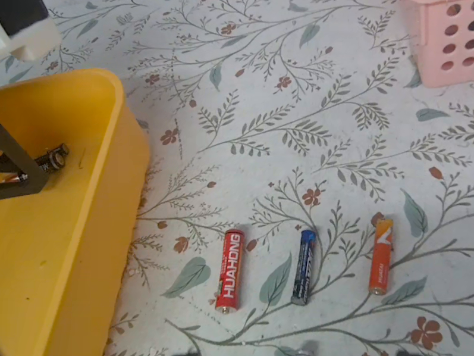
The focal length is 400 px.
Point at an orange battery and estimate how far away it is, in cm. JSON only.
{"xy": [382, 256], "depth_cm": 23.6}
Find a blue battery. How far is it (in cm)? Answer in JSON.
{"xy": [304, 267], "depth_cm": 24.3}
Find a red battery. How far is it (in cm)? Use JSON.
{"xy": [230, 269], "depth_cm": 24.9}
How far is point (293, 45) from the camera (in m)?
0.38
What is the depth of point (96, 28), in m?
0.48
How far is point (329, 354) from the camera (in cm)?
22.2
